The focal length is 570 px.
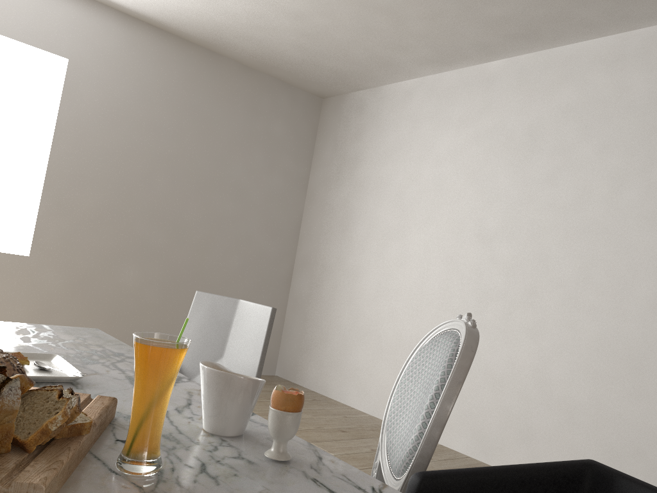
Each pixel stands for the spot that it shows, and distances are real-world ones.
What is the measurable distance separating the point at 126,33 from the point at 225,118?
89 cm

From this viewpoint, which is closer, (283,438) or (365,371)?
(283,438)

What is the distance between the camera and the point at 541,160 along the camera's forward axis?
3.20 metres

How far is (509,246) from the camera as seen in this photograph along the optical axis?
3.26 meters

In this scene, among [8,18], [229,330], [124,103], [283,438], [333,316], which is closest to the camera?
[283,438]

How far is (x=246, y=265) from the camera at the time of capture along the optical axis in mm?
4502

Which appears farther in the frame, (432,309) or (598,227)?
(432,309)

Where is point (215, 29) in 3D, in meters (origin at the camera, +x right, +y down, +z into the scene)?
(-0.76, -1.45, 3.80)

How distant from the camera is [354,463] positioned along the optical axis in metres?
2.75

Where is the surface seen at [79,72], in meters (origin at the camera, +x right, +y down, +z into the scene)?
(-1.59, -1.11, 3.63)

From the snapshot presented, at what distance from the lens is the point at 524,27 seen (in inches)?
121

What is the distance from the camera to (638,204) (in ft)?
9.04

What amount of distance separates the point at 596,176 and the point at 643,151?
0.24 meters

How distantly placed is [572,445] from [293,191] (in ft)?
9.33

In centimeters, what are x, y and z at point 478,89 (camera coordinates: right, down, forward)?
(96, -100, 361)

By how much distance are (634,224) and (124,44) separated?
10.7 feet

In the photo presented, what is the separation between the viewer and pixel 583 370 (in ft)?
9.26

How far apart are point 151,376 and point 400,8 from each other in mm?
2888

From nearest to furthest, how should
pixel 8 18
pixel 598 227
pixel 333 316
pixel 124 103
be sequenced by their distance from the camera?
pixel 598 227
pixel 8 18
pixel 124 103
pixel 333 316

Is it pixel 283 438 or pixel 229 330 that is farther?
pixel 229 330

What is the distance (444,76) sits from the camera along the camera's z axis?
152 inches

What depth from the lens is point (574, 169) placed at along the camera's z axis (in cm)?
304

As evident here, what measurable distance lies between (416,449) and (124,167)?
3278mm
